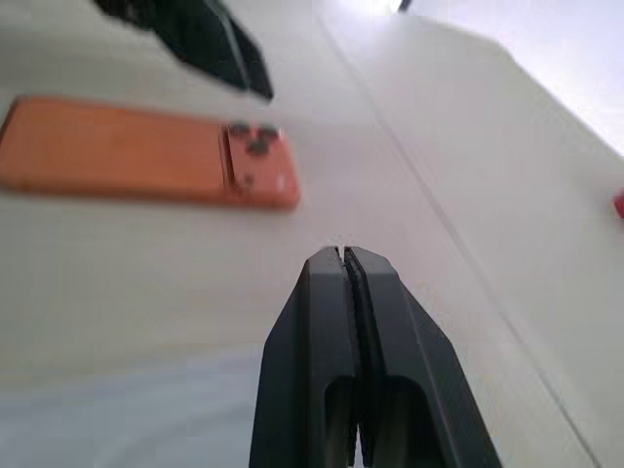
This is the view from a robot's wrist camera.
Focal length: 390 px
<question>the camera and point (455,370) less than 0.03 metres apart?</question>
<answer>No.</answer>
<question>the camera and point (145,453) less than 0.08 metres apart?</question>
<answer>No.</answer>
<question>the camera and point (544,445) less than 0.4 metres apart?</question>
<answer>Yes.</answer>
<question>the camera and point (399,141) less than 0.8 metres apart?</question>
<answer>Yes.</answer>
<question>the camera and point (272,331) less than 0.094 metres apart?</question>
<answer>Yes.</answer>
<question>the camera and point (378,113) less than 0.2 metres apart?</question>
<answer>No.</answer>
